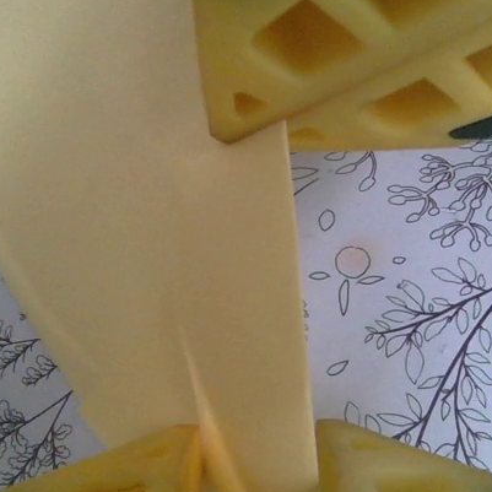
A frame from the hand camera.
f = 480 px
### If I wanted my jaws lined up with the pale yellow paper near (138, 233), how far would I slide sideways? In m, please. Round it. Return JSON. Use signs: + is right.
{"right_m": -0.03}

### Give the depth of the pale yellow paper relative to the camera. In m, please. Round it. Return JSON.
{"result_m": 0.12}

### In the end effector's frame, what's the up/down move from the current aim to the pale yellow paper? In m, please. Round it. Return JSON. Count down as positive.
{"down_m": -0.03}

